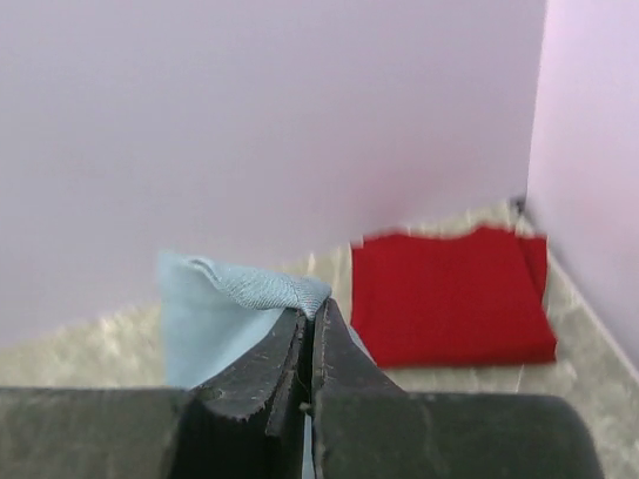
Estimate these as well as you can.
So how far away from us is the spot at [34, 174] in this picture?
Somewhere near 0.579 m.
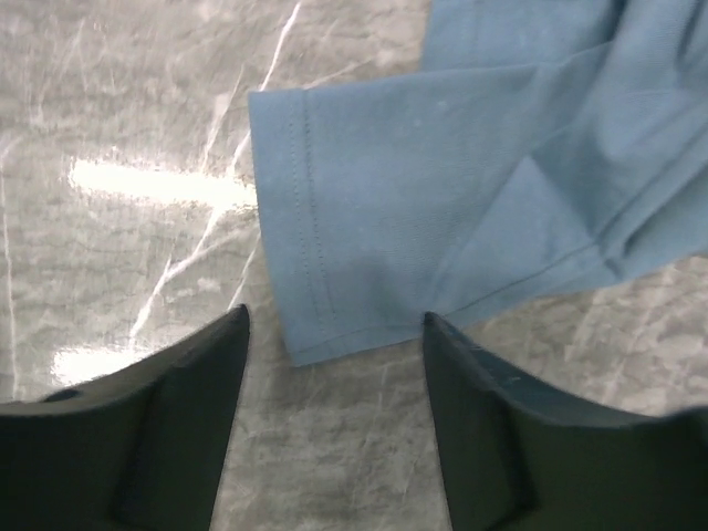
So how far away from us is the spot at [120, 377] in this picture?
Somewhere near 0.086 m.
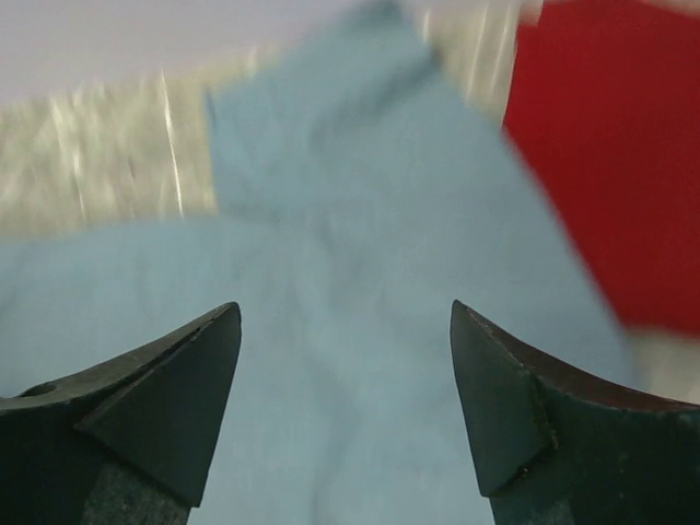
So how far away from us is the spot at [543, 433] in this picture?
Somewhere near 0.073 m.
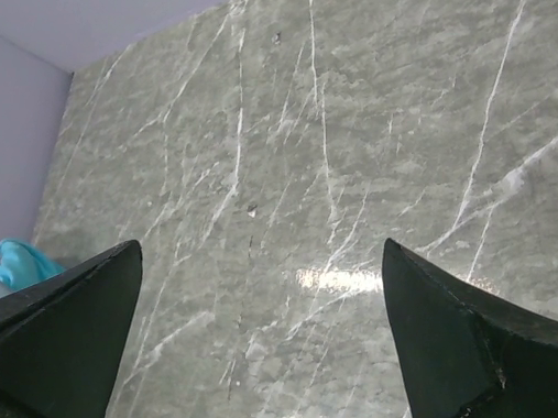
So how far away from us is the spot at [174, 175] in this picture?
Somewhere near 0.527 m.
